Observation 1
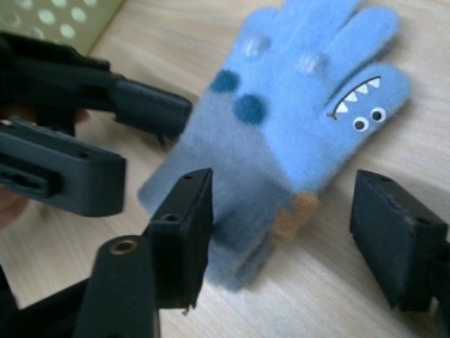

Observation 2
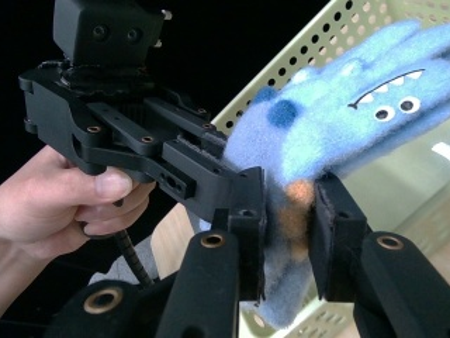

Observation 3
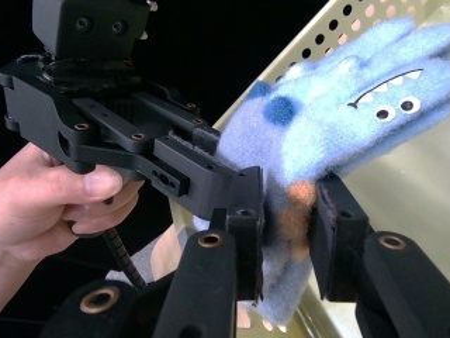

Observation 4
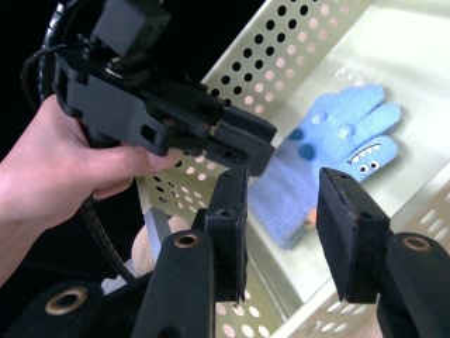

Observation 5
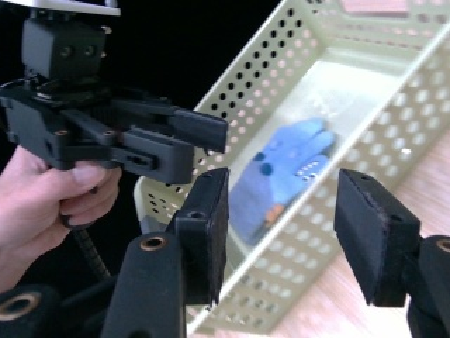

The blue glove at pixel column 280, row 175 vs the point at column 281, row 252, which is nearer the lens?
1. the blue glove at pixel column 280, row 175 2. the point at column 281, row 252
2. the point at column 281, row 252

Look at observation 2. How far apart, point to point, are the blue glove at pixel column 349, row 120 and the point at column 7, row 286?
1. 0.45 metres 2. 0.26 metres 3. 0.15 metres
2. 0.26 metres

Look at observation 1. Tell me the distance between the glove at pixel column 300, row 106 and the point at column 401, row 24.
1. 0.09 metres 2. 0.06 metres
2. 0.06 metres

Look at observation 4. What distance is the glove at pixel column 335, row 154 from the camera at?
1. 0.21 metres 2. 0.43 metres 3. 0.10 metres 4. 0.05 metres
1. 0.21 metres

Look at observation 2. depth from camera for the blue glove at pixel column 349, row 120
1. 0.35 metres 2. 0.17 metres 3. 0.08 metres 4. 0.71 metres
3. 0.08 metres

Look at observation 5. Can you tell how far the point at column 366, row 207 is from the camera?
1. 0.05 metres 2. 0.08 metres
2. 0.08 metres

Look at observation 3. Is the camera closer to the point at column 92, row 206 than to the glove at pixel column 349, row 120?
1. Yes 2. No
2. No

